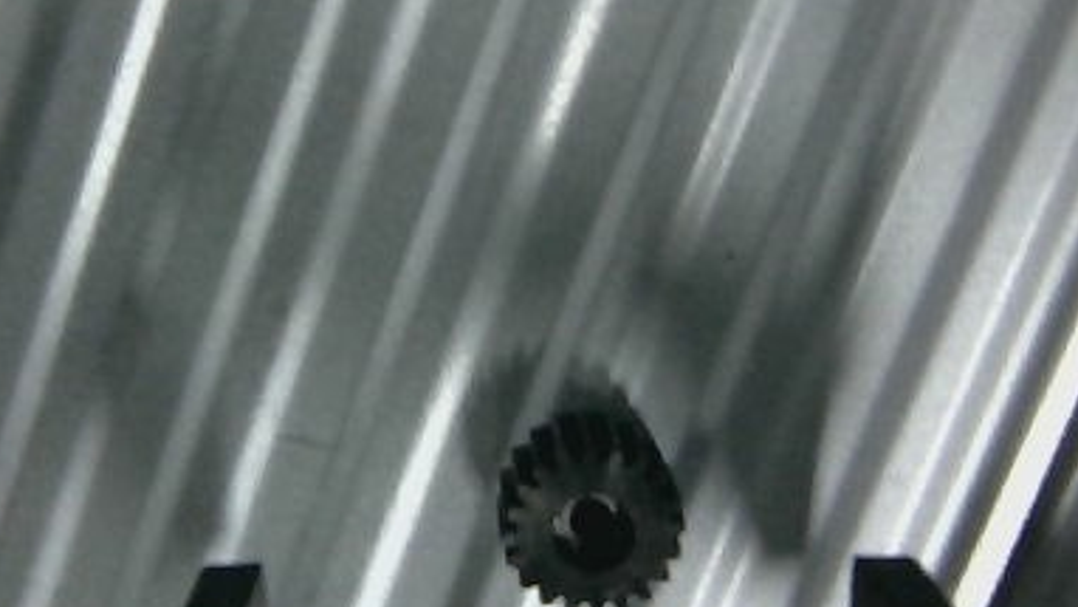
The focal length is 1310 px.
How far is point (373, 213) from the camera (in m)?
0.16
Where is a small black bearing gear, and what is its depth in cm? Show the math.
Position in the image: (585, 506)
Edges: (572, 410), (604, 602)
Span in pixels = sqrt((604 - 572)**2 + (602 - 410)**2) = 195 px
Actual span ~ 2.2 cm
Distance = focal length * actual span / span in pixels = 1310 * 2.2 / 195 = 14.8 cm
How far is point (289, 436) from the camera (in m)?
0.17
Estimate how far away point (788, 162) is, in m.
0.16
